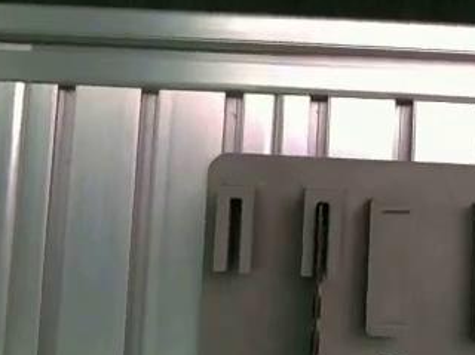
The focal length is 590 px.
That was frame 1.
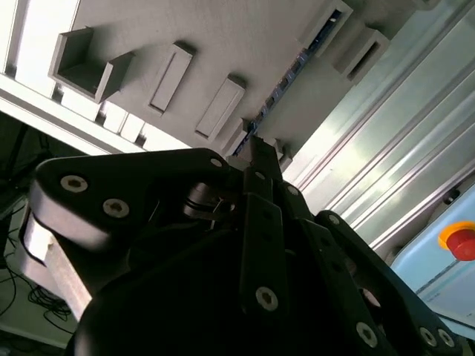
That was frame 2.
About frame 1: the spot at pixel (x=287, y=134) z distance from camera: 270 millimetres
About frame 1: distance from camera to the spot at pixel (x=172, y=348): 278 millimetres
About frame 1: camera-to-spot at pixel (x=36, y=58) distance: 283 millimetres
